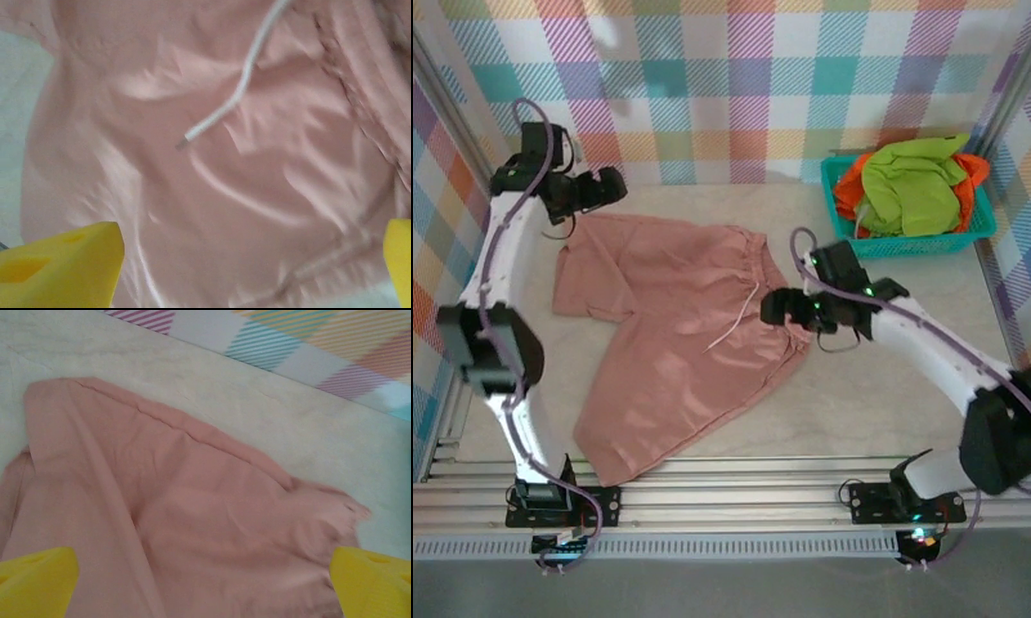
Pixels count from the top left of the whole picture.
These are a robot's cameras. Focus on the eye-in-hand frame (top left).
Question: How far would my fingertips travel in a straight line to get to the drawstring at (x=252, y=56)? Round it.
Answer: 17 cm

